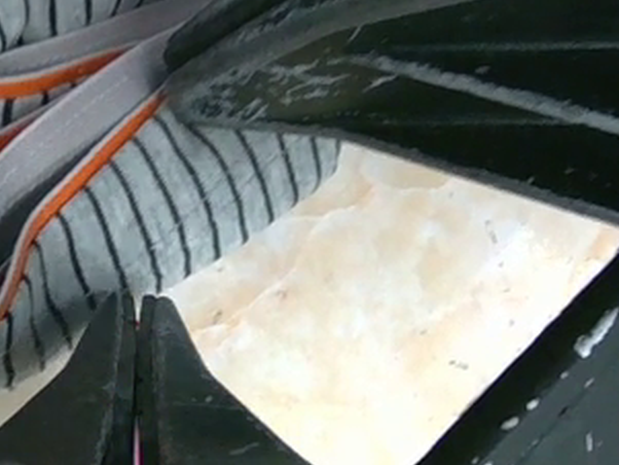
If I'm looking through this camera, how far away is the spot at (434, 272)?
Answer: 217 millimetres or so.
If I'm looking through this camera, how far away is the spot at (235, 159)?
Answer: 164 millimetres or so.
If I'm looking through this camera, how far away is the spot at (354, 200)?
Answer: 201 millimetres or so.
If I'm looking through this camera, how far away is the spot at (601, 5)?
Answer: 120 millimetres or so.
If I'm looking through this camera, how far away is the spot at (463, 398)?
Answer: 227 millimetres or so.
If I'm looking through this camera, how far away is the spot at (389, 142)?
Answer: 148 millimetres or so.
